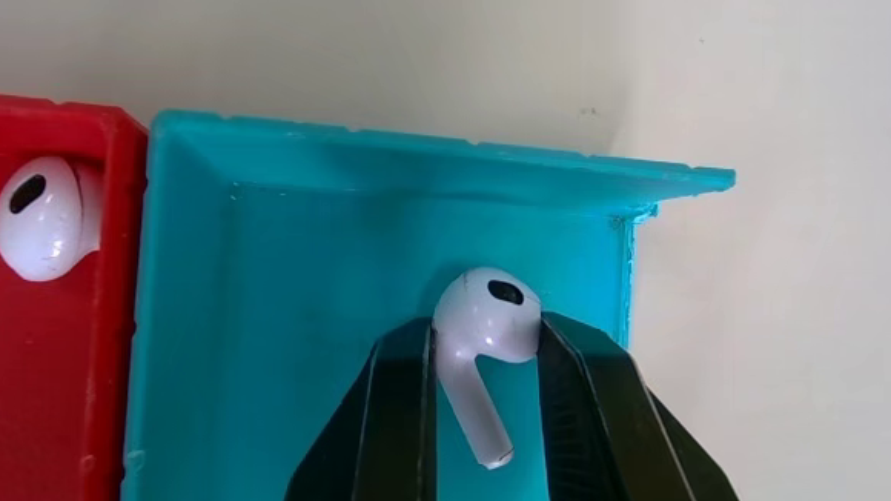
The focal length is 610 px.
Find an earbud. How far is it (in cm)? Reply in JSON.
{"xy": [48, 206], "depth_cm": 9.4}
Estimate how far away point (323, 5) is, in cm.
11.3
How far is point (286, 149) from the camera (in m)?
0.084
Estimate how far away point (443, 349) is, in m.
0.093
